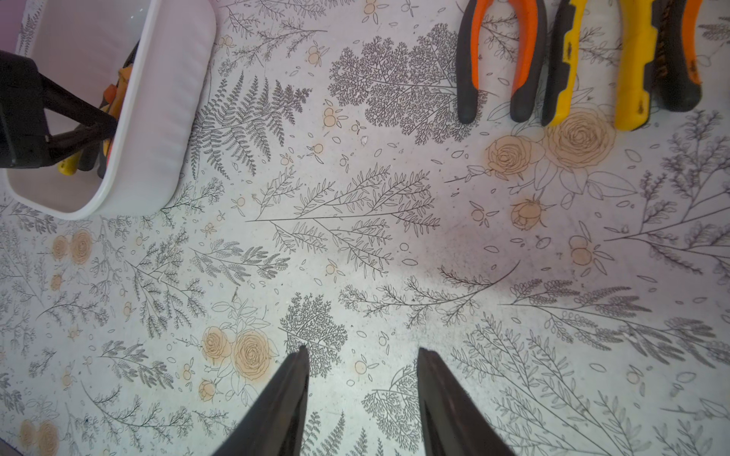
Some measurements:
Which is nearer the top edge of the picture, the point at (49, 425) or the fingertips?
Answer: the fingertips
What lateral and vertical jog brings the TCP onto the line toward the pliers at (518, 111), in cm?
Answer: 10.3 right and 7.4 up
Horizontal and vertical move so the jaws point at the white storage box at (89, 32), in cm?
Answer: 29.5 left and 13.7 up
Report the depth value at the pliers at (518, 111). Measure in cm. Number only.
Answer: 17.0
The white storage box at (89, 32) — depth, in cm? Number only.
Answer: 27.7
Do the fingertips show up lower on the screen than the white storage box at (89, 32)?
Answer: yes
